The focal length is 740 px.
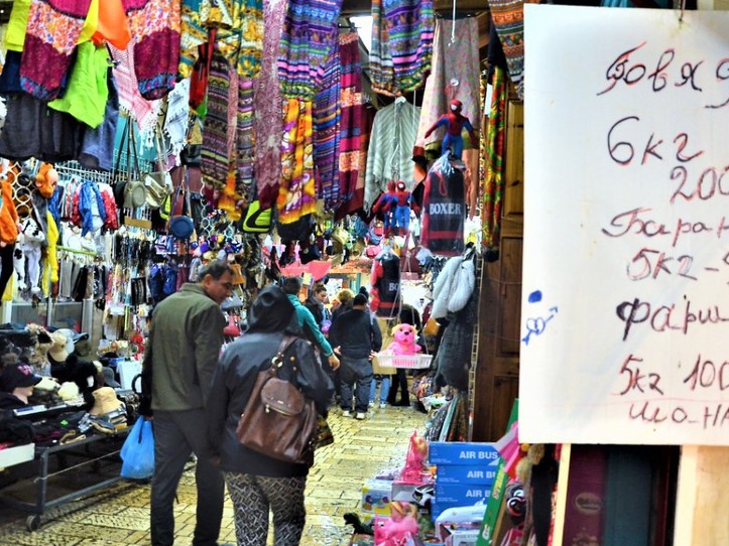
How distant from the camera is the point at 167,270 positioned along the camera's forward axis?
28.1ft

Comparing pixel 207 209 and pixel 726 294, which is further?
pixel 207 209

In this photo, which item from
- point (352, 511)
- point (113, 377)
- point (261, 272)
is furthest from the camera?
point (261, 272)

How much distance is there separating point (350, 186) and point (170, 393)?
6.26 ft

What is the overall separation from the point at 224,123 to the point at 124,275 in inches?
172

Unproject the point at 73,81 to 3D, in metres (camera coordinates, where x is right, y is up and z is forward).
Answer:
(-1.25, 0.83, 3.11)

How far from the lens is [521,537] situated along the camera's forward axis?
252 cm

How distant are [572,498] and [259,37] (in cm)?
216

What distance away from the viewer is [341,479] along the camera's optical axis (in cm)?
667

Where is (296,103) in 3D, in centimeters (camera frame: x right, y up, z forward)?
(-44, 111, 484)

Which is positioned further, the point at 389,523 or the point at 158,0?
the point at 389,523

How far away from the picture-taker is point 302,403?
3376mm

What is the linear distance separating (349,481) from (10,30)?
15.9ft

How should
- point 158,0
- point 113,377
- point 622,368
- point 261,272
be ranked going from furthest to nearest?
point 261,272 > point 113,377 > point 158,0 > point 622,368

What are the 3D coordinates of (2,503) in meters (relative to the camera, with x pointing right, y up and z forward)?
(-2.62, -1.67, 5.21)

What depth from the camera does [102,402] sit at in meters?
6.17

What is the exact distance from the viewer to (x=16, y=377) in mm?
5536

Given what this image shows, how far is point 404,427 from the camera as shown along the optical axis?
9.55 meters

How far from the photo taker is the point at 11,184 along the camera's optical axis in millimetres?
6028

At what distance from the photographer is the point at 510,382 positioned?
14.1 ft

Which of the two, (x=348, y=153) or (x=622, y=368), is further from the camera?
(x=348, y=153)

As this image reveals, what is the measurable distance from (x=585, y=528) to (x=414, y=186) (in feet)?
9.10

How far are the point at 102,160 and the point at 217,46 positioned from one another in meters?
0.78
